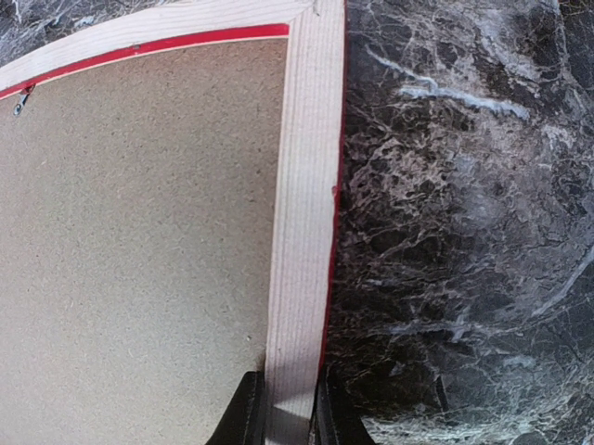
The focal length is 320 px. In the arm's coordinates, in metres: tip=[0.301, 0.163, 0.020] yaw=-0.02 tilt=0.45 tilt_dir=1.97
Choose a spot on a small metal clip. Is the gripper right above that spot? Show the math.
Small metal clip: pixel (25, 93)
Going straight down, the gripper lands at: (294, 373)
Offset right in the image ≈ -0.143 m
Offset up in the image ≈ 0.121 m
Image right, in the arm's axes = (cos(yaw), sin(yaw)) = (cos(-0.02), sin(-0.02)) = (1.000, -0.020)
Image up, in the arm's axes = (-sin(yaw), cos(yaw)) = (0.020, 1.000)
Move = offset right × image right + offset up × image up = -0.143 × (1.000, -0.020) + 0.121 × (0.020, 1.000) = (-0.141, 0.124) m
Goal = tip + move = (0.301, 0.163) + (-0.141, 0.124) = (0.160, 0.287) m
Distance to move = √((-0.141)² + 0.124²) = 0.188 m
Lined up (within 0.02 m)? 0.188 ≥ 0.02, so no
